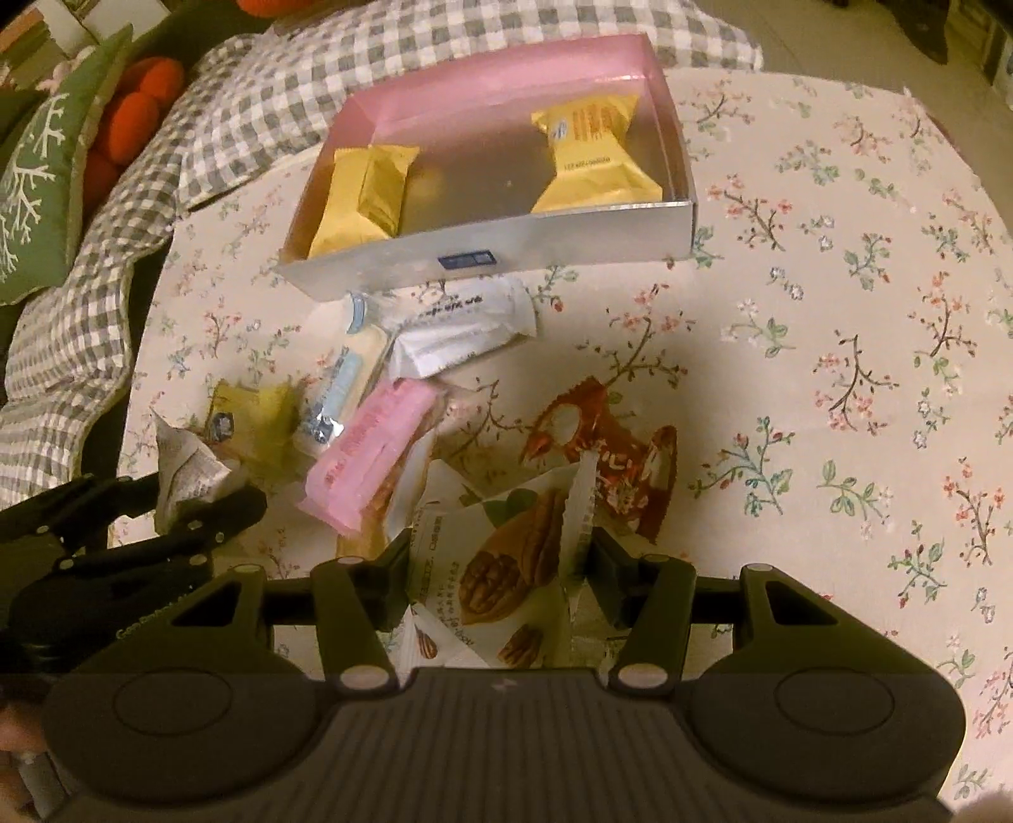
Input: How long is the pink packet at [349, 473], as best you can tell? [cm] No need to be exact.
Output: ~8 cm
Input: Which of the white nut packet at [494, 570] or the pink packet at [349, 473] is the shorter distance from the camera?
Output: The white nut packet
